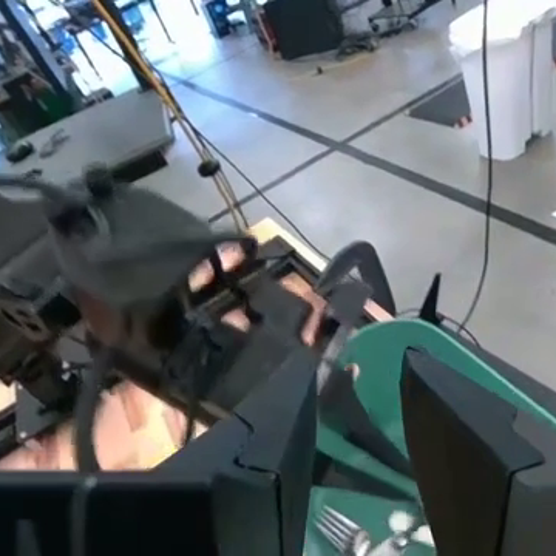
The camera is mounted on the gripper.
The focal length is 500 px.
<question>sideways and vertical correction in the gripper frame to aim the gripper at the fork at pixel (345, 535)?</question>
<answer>right: 0.014 m and down: 0.294 m</answer>
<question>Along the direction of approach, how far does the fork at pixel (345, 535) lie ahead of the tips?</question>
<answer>0.225 m</answer>
